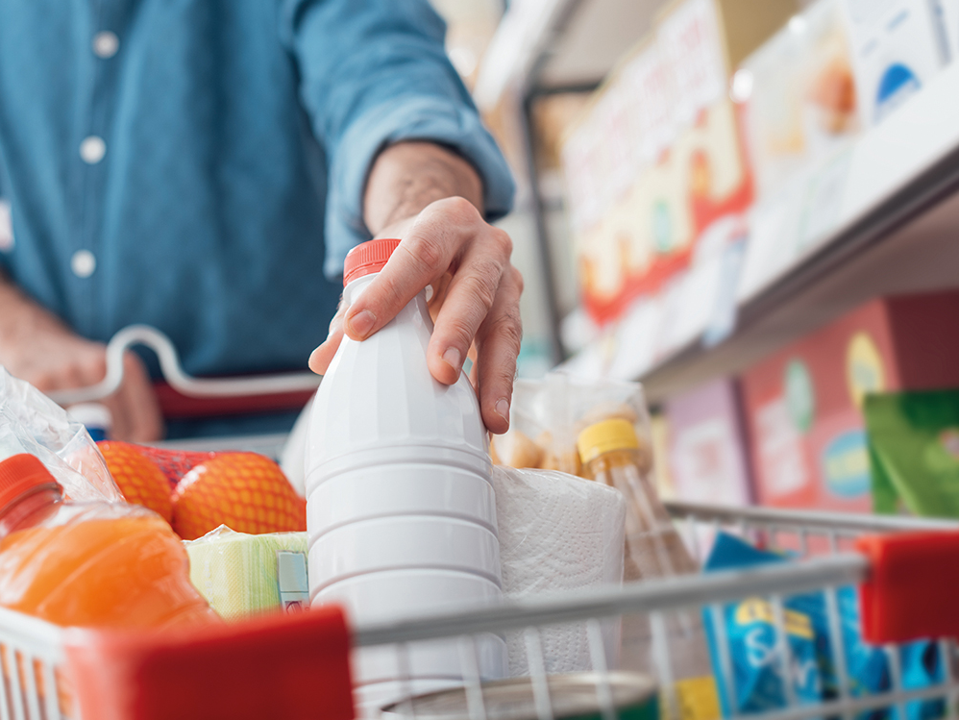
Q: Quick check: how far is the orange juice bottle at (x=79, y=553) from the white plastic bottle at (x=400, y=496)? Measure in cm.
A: 16.4 centimeters
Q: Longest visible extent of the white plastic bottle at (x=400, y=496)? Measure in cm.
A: 23.0 centimeters
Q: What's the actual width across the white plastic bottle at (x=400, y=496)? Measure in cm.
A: 9.3 centimeters
